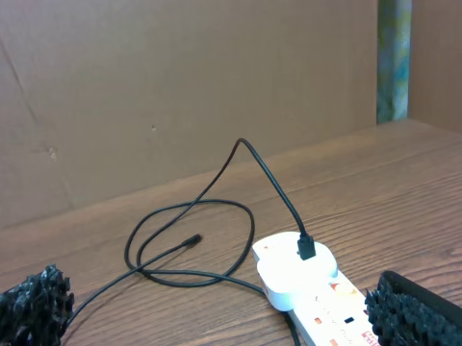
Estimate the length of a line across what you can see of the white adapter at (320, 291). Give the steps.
True span: about 6.1 cm
Endpoints: (290, 314), (342, 275)
Apparent span = sqrt((342 - 290)^2 + (314 - 275)^2) = 65 px
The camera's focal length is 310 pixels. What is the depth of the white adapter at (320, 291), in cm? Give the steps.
Distance = focal length * true span / apparent span = 310 * 6.1 / 65 = 29.1 cm
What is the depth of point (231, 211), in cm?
48.0
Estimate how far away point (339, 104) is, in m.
0.644
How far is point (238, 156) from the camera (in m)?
0.642
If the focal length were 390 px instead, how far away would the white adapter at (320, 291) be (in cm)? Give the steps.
Distance = focal length * true span / apparent span = 390 * 6.1 / 65 = 36.6 cm
